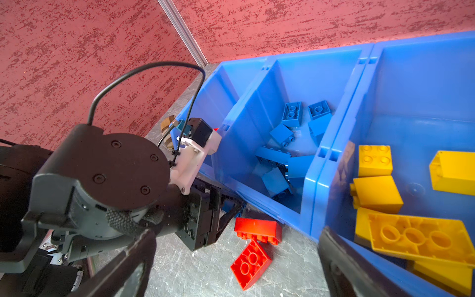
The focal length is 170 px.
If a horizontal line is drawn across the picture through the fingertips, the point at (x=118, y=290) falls below it.
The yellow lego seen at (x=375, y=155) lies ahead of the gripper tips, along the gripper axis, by 12.2 centimetres.
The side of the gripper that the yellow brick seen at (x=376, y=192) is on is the right.
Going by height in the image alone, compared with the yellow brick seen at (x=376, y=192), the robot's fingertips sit lower.
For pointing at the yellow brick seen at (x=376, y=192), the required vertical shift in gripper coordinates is down.
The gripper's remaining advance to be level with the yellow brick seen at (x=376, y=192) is 9.0 centimetres.
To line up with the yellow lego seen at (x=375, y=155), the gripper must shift right.
